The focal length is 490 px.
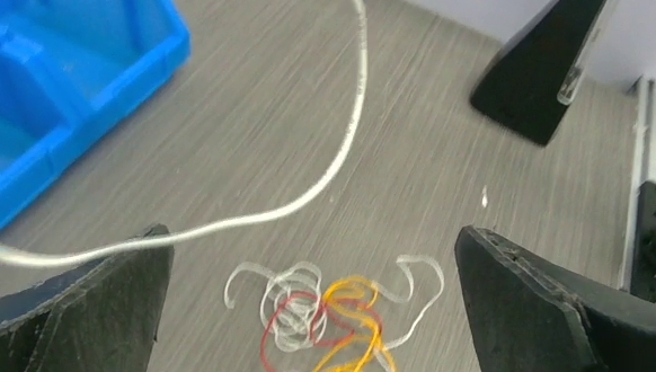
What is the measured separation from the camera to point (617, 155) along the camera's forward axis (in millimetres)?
588

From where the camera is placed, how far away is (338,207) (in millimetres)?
483

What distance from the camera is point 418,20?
68.5cm

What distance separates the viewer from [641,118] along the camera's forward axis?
0.63 meters

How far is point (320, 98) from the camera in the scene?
56.6cm

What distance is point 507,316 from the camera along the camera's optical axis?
0.367ft

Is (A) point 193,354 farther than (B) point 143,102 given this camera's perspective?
No

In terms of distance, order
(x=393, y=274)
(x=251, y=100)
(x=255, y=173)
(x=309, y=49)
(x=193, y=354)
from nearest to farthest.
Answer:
(x=193, y=354) < (x=393, y=274) < (x=255, y=173) < (x=251, y=100) < (x=309, y=49)

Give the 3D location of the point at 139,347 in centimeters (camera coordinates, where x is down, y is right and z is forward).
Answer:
(4.0, -4.6, 12.1)

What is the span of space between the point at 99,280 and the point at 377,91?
517mm

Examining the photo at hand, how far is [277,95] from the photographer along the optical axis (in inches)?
21.99

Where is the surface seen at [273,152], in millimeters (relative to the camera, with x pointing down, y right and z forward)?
(-35, -57, 510)

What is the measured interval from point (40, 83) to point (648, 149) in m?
0.67

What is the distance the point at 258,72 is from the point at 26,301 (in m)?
0.51

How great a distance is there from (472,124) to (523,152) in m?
0.07

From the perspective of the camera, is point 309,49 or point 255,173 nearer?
point 255,173

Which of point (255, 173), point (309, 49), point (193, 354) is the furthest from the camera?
point (309, 49)

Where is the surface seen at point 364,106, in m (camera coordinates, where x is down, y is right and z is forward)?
(-0.093, 0.043, 0.569)

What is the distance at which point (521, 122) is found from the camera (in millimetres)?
569

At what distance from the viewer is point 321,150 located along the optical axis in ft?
1.71

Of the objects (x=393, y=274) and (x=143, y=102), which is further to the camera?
(x=143, y=102)

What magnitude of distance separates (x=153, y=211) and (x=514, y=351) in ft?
1.30

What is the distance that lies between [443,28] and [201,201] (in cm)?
43.2
